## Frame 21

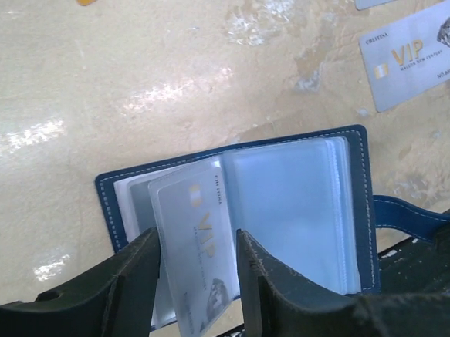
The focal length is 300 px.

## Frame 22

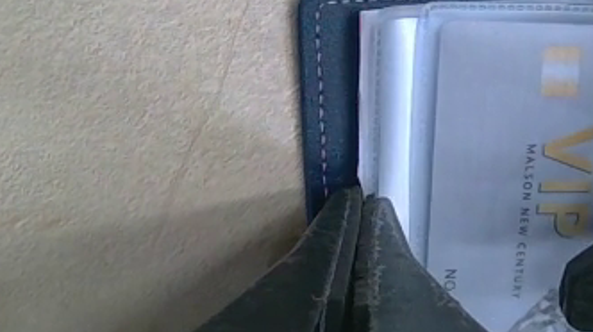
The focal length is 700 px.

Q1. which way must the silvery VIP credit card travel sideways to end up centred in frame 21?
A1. left

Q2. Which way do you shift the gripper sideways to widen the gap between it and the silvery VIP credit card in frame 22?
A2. left

